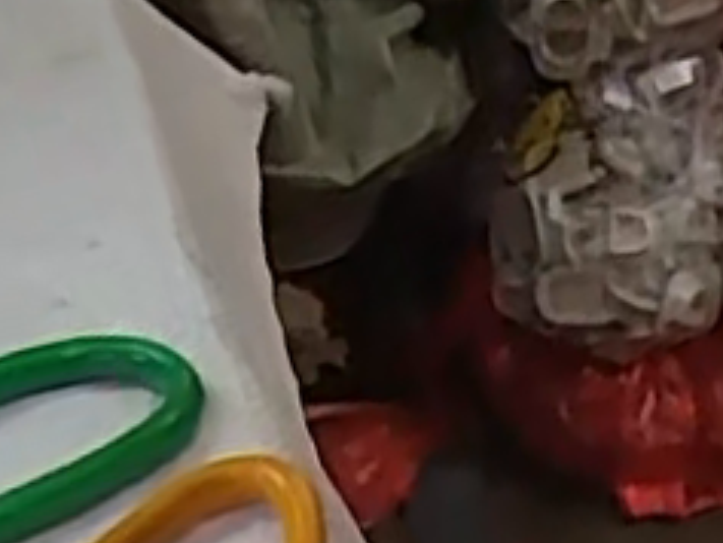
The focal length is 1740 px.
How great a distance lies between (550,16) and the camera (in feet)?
3.979

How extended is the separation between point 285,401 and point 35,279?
7.0cm

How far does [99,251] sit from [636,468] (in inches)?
34.65

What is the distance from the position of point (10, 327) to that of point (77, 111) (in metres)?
0.083

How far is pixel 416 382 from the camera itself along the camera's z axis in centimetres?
128.5

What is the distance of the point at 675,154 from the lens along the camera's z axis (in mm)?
1231

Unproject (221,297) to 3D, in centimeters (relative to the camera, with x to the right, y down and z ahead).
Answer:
(-3.4, 0.6, 43.4)

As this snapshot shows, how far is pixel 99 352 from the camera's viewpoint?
41.1 cm

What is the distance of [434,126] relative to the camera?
49.23 inches

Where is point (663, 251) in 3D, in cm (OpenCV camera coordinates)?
(21.6, -1.4, 122.9)

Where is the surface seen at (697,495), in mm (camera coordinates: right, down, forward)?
(245, 164, 1263)

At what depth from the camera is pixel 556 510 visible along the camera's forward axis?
49.90 inches

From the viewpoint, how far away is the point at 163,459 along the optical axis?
390 millimetres

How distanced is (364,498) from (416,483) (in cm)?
3.9

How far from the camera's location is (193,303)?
1.401 ft

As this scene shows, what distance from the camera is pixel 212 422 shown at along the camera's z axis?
399mm

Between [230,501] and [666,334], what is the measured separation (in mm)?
899
